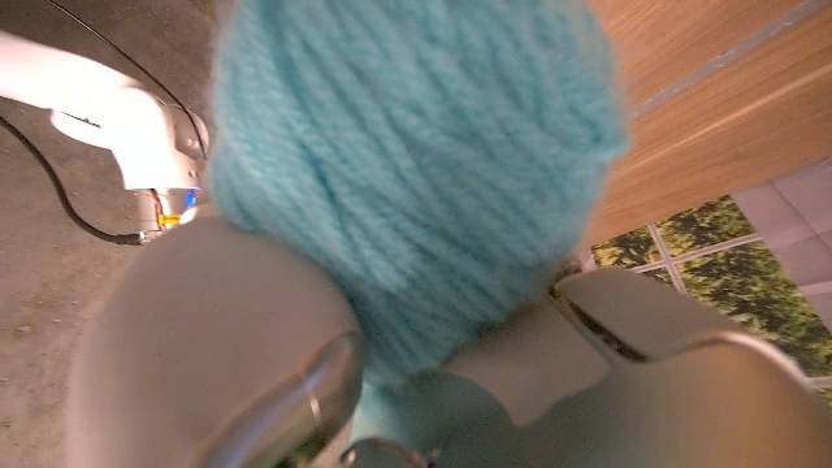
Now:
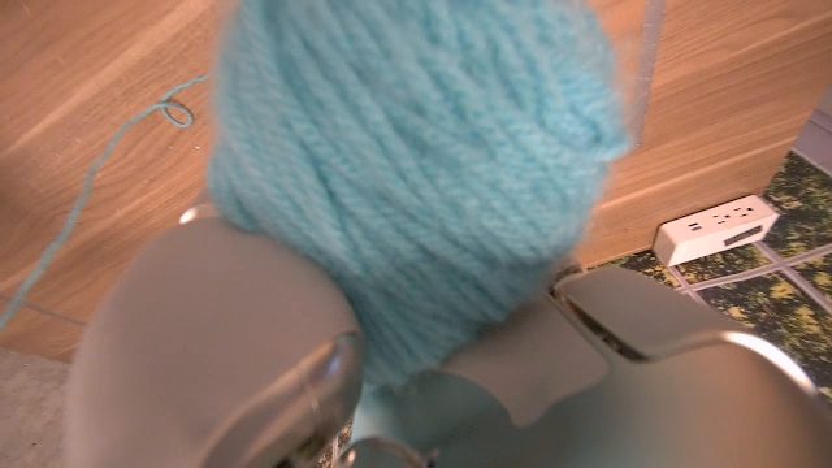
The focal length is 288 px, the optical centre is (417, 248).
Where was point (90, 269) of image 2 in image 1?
hidden
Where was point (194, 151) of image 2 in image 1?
hidden
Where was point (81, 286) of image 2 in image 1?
hidden
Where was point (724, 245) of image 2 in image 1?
out of view
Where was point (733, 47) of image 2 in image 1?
out of view
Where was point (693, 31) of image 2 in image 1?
out of view
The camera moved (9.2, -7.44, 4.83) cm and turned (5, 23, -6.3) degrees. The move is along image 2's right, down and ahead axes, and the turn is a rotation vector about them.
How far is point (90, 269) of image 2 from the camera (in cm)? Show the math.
Same point in image 1: hidden, so can't triangulate
Depth by eye: about 47.3 cm
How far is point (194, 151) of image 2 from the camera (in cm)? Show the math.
Same point in image 1: hidden, so can't triangulate
Depth by eye: about 33.5 cm
